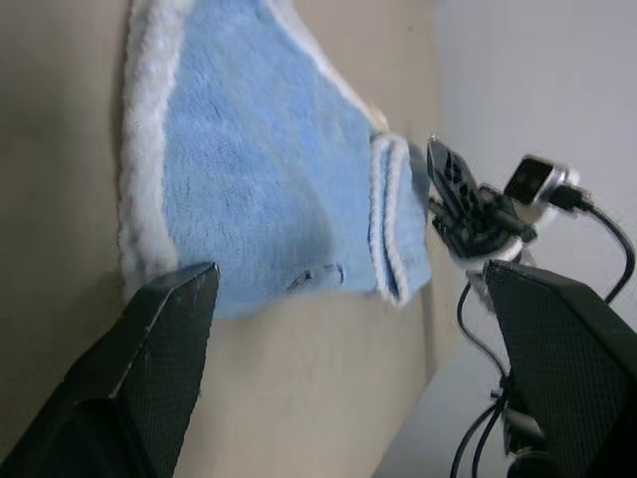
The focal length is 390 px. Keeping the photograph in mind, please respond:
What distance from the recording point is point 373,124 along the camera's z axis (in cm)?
25.6

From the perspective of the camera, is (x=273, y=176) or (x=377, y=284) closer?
(x=273, y=176)

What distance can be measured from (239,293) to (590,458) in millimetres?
92

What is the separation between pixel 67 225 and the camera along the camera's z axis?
81mm

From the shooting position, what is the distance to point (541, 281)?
0.078m

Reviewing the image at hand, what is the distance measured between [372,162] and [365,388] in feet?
0.474

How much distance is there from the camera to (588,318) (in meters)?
0.066

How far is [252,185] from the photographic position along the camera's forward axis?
0.123 metres

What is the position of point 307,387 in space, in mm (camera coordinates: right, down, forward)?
(-5, 67, 178)

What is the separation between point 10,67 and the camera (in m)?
0.074

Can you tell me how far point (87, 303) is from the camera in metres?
0.084

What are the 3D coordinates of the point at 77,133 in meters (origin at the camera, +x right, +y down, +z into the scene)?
(-0.052, -0.023, 0.084)

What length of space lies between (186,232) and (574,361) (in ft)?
0.290

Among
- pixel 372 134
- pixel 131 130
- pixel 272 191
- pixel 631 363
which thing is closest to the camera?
pixel 631 363

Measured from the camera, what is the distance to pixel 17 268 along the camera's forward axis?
0.237 ft

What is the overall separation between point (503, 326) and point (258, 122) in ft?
0.308

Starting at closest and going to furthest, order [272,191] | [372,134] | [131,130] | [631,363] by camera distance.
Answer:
[631,363] → [131,130] → [272,191] → [372,134]

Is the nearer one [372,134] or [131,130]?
[131,130]

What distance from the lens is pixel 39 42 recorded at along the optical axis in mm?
79

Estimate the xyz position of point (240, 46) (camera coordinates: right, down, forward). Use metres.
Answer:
(-0.025, -0.061, 0.123)

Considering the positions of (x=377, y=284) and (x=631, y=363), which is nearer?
(x=631, y=363)

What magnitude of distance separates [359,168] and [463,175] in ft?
0.365

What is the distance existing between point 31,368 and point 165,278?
3.0 centimetres
